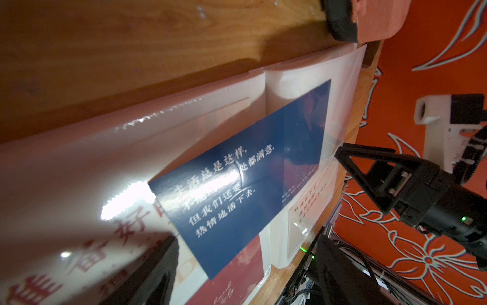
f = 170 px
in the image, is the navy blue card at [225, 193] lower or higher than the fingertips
Higher
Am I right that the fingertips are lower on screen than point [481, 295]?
No
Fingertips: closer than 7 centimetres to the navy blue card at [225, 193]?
Yes
